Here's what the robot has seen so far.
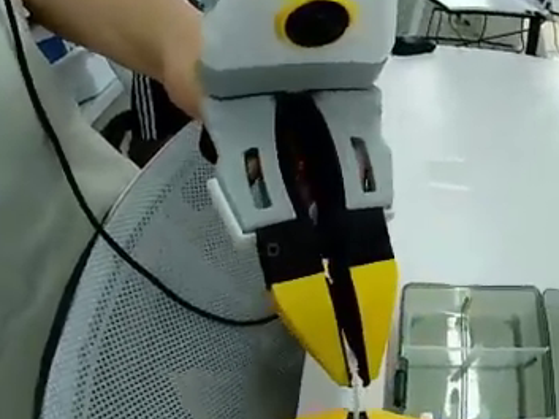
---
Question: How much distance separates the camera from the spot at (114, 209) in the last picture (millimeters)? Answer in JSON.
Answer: {"estimate_mm": 227}

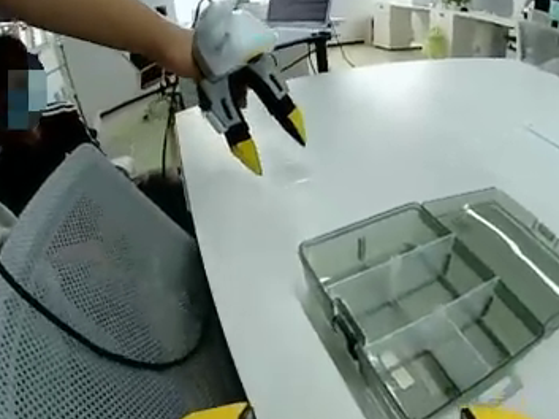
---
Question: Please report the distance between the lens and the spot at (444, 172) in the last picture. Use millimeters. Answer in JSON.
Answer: {"estimate_mm": 394}

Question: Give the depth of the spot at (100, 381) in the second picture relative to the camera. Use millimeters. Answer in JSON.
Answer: {"estimate_mm": 167}

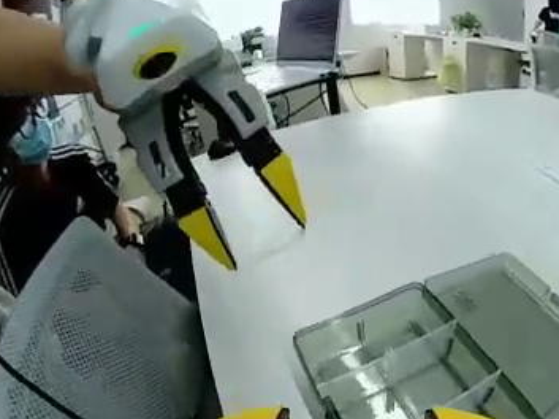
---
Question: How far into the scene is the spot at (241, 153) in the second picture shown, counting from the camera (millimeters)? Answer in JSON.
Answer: {"estimate_mm": 384}

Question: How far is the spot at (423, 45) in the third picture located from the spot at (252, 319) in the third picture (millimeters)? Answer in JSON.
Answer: {"estimate_mm": 4876}

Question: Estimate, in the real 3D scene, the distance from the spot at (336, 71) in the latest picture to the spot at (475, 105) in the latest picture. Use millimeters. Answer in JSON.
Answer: {"estimate_mm": 398}

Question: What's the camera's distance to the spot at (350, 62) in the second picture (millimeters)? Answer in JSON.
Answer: {"estimate_mm": 3586}

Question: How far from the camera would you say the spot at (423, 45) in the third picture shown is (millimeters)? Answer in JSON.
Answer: {"estimate_mm": 4030}

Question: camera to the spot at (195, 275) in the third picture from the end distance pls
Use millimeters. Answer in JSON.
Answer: {"estimate_mm": 262}

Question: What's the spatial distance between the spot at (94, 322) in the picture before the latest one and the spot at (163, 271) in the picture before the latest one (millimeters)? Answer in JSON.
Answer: {"estimate_mm": 113}

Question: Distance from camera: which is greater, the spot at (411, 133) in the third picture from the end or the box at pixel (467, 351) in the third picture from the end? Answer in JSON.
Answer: {"estimate": "spot at (411, 133) in the third picture from the end"}

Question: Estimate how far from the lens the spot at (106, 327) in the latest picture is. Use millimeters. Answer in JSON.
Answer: {"estimate_mm": 249}

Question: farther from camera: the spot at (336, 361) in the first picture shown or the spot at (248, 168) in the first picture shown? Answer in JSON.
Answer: {"estimate": "spot at (248, 168) in the first picture shown"}

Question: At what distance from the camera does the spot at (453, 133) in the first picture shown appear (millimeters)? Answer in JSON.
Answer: {"estimate_mm": 410}

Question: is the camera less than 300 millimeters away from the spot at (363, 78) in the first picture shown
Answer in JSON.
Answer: {"estimate": true}

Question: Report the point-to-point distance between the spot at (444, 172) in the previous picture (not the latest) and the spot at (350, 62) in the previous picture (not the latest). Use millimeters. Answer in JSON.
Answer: {"estimate_mm": 3648}

